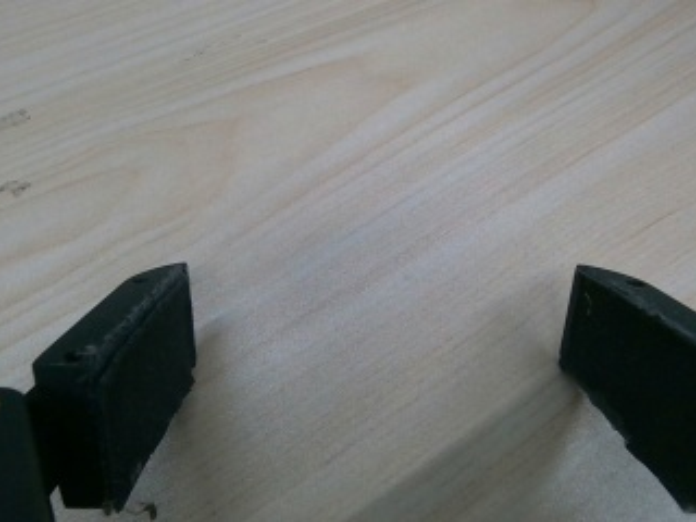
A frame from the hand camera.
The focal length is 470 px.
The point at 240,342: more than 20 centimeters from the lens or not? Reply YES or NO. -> NO.
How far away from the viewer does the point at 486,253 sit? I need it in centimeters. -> 11.9 centimeters.
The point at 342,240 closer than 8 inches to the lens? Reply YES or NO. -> YES.
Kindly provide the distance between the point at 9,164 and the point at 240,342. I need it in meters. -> 0.087 meters.
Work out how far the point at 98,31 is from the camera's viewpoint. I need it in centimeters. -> 15.6 centimeters.
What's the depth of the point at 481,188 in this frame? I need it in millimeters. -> 129 millimeters.
